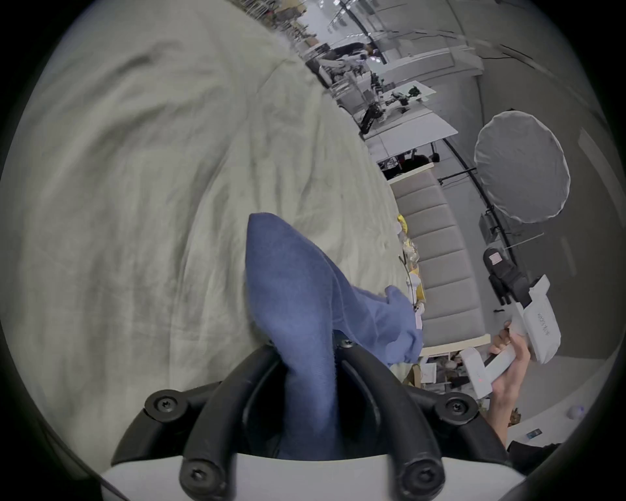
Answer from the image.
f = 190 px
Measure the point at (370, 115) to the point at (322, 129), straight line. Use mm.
Taking depth into account, the point at (370, 115) and the point at (322, 129) are 2762mm apart.
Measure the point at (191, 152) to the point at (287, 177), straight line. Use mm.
Taking depth into account, the point at (191, 152) and the point at (287, 177) are 107mm apart.
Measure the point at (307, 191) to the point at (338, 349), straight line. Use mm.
Taking depth into account, the point at (307, 191) and the point at (338, 349) are 179mm apart.
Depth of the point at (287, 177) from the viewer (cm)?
The point at (287, 177) is at a depth of 18.8cm.
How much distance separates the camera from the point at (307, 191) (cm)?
From the viewpoint of this photo, the point at (307, 191) is 21.6cm away.
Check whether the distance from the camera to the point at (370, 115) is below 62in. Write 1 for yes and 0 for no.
0
